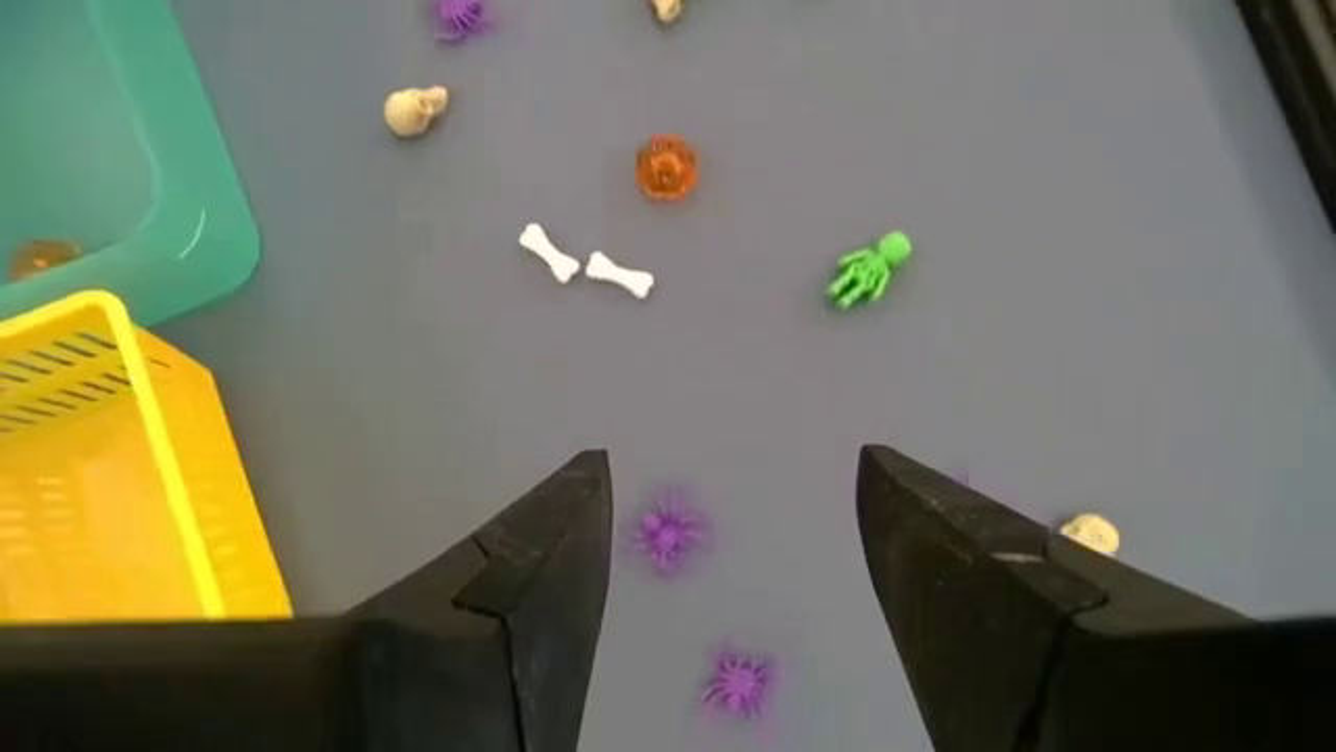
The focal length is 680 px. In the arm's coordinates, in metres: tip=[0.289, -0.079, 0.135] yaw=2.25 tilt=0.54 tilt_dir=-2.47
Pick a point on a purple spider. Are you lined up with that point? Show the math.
Purple spider: at (735, 692)
Spot straight below the gripper: (690, 493)
Gap right in the picture ~ 0.016 m
Gap up in the picture ~ -0.069 m
Picture right, in the arm's axes = (cos(yaw), sin(yaw)) = (cos(2.25), sin(2.25)) = (-0.628, 0.778)
Picture up, in the arm's axes = (-sin(yaw), cos(yaw)) = (-0.778, -0.628)
Move = gap right * picture right + gap up * picture up = 0.016 * (-0.628, 0.778) + (-0.069) * (-0.778, -0.628) = (0.044, 0.056) m
Goal = tip + move = (0.289, -0.079) + (0.044, 0.056) = (0.333, -0.023) m
Length of the move = sqrt(0.044**2 + 0.056**2) = 0.071 m
Lined up (within 0.02 m)? 0.071 >= 0.02, so no
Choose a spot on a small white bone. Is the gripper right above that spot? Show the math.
Small white bone: at (564, 264)
Spot straight below the gripper: (690, 493)
Gap right in the picture ~ -0.047 m
Gap up in the picture ~ 0.085 m
Picture right, in the arm's axes = (cos(yaw), sin(yaw)) = (cos(2.25), sin(2.25)) = (-0.628, 0.778)
Picture up, in the arm's axes = (-sin(yaw), cos(yaw)) = (-0.778, -0.628)
Move = gap right * picture right + gap up * picture up = -0.047 * (-0.628, 0.778) + 0.085 * (-0.778, -0.628) = (-0.037, -0.090) m
Goal = tip + move = (0.289, -0.079) + (-0.037, -0.090) = (0.252, -0.169) m
Length of the move = sqrt((-0.037)**2 + (-0.090)**2) = 0.097 m
Lined up (within 0.02 m)? 0.097 >= 0.02, so no
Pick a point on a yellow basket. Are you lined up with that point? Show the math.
Yellow basket: at (132, 529)
Spot straight below the gripper: (690, 493)
Gap right in the picture ~ -0.199 m
Gap up in the picture ~ -0.014 m
Picture right, in the arm's axes = (cos(yaw), sin(yaw)) = (cos(2.25), sin(2.25)) = (-0.628, 0.778)
Picture up, in the arm's axes = (-sin(yaw), cos(yaw)) = (-0.778, -0.628)
Move = gap right * picture right + gap up * picture up = -0.199 * (-0.628, 0.778) + (-0.014) * (-0.778, -0.628) = (0.136, -0.146) m
Goal = tip + move = (0.289, -0.079) + (0.136, -0.146) = (0.425, -0.225) m
Length of the move = sqrt(0.136**2 + (-0.146)**2) = 0.200 m
Lined up (within 0.02 m)? 0.200 >= 0.02, so no
